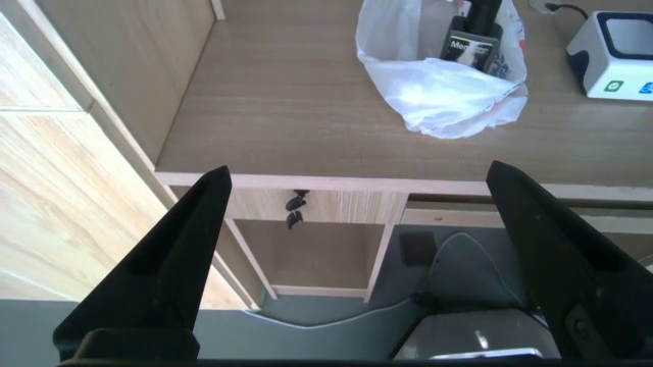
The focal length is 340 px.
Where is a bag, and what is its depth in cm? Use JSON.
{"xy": [450, 100], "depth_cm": 38.7}
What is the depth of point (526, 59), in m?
0.520
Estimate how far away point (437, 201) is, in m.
0.499
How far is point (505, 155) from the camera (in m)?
0.415
